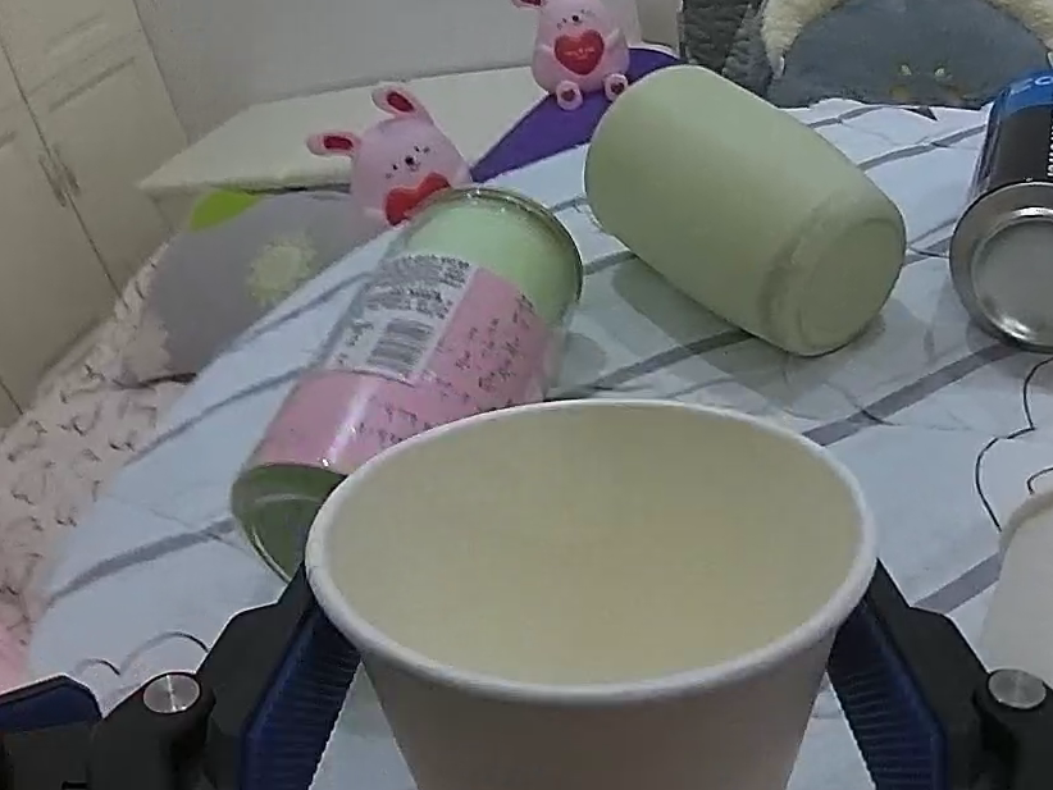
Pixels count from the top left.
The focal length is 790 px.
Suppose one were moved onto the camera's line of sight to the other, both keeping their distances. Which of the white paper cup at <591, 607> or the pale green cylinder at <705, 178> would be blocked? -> the pale green cylinder
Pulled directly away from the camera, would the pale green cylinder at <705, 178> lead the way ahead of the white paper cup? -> yes
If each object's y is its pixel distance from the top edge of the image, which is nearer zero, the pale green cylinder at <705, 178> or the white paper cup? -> the pale green cylinder
